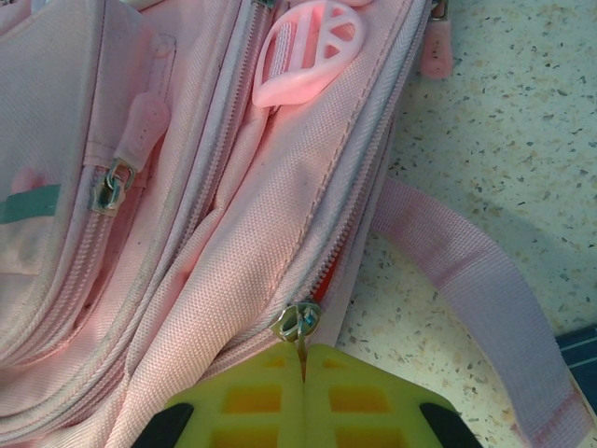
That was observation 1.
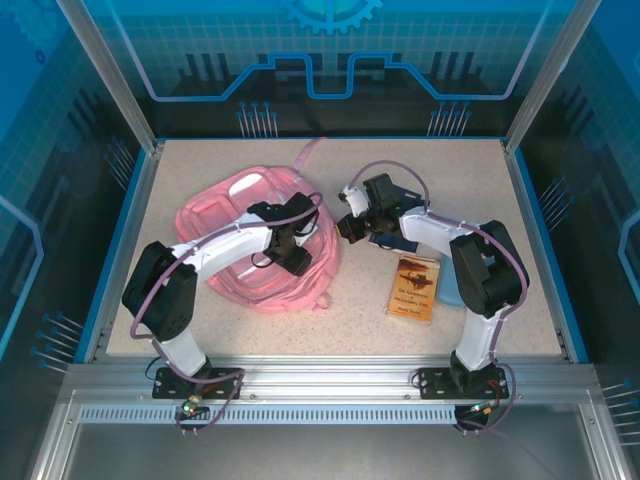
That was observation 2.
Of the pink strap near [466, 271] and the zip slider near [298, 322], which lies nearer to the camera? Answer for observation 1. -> Should be the zip slider.
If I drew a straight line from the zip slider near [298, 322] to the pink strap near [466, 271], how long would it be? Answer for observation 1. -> ~0.072 m
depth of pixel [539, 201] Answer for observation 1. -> The depth is 0.143 m.
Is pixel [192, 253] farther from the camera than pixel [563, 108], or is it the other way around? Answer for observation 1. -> Pixel [563, 108] is further away.
